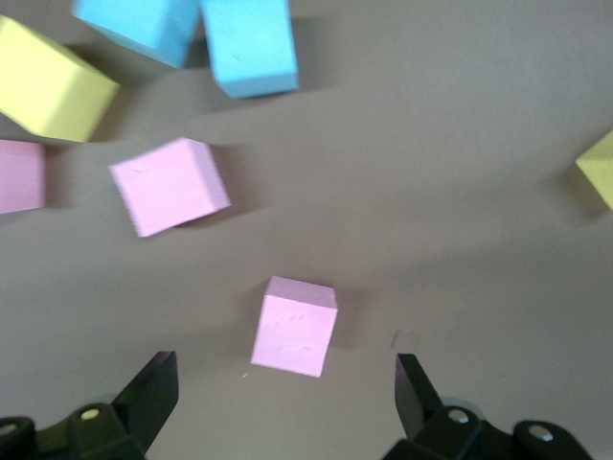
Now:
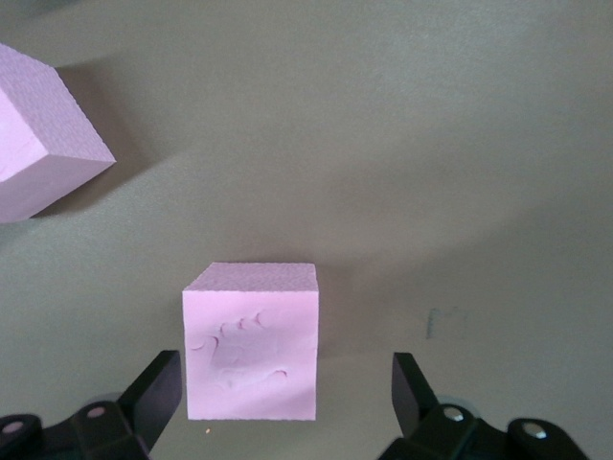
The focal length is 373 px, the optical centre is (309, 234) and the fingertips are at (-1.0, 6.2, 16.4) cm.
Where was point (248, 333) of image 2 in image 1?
[295, 323]
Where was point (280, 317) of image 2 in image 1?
[313, 319]
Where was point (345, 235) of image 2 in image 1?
[354, 274]
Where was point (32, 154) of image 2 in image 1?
[206, 210]
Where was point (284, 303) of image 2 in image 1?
[317, 312]
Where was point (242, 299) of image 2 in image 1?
[295, 305]
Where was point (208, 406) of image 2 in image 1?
[264, 358]
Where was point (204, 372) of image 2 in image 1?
[267, 339]
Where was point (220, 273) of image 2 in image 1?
[281, 285]
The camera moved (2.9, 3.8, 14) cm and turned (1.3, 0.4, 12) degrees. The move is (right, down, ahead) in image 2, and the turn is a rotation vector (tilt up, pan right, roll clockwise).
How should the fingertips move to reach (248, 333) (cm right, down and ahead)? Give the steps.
In image 1: (295, 323)
Lens distortion: small
With the camera's turn undone = (295, 323) rotated by (-1.3, -0.4, -12) degrees = (312, 333)
Disparity in x = 312 − 248 = 64 px
Pixels from centre = 312 − 309 = 3 px
Depth = (focal length × move right − pixels from centre × move ahead) / disparity = (373 × 2.9 − 3 × 14) / 64 = (1081.7 − 42) / 64 = 1039.7 / 64 = 16.2 cm
Right of the camera = (x − centre x) × depth / focal length = (248 − 309) × 16.2 / 373 = -2.6 cm
Down from the camera = (y − centre y) × depth / focal length = (333 − 234) × 16.2 / 373 = 4.3 cm
Offset = (right, down, depth) − fingertips = (-2.6, 4.3, 16.2) − (-1.0, 6.2, 16.4) = (-1.6, -1.9, -0.2) cm
Between the fingers? no
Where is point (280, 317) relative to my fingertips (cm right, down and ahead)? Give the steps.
In image 1: (313, 319)
Lens distortion: small
With the camera's turn undone = (313, 319) rotated by (-1.3, -0.4, -12) degrees = (329, 325)
Disparity in x = 329 − 280 = 49 px
Pixels from centre = 329 − 309 = 20 px
Depth = (focal length × move right − pixels from centre × move ahead) / disparity = (373 × 2.9 − 20 × 14) / 49 = (1081.7 − 280) / 49 = 801.7 / 49 = 16.4 cm
Right of the camera = (x − centre x) × depth / focal length = (280 − 309) × 16.4 / 373 = -1.3 cm
Down from the camera = (y − centre y) × depth / focal length = (317 − 234) × 16.4 / 373 = 3.6 cm
Offset = (right, down, depth) − fingertips = (-1.3, 3.6, 16.4) − (-1.0, 6.2, 16.4) = (-0.3, -2.6, 0.0) cm
Between the fingers? no
